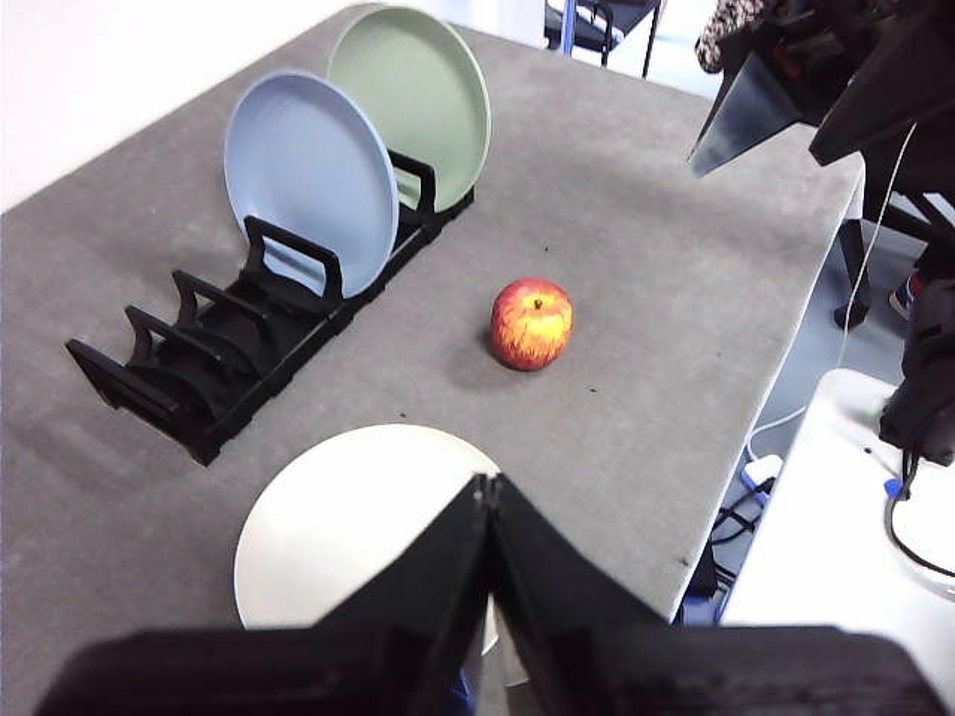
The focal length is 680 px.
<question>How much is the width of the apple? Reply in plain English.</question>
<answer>6.9 cm</answer>
